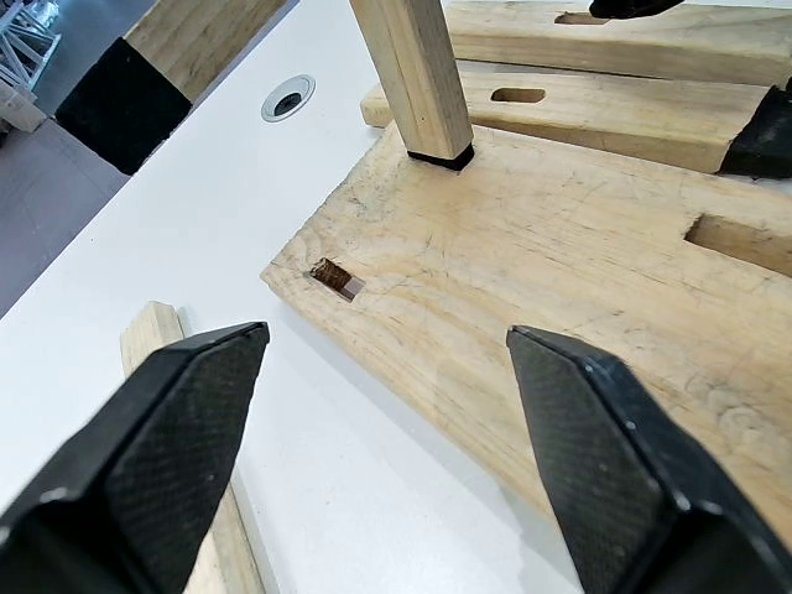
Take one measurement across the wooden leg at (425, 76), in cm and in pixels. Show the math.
Real size ~ 3.4 cm
Edge pixels: (385, 92), (455, 65)
Size in pixels = sqrt((455 - 385)**2 + (92 - 65)**2) = 75 px
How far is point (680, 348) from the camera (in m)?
0.12
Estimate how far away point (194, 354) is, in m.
0.07
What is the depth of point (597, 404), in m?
0.06
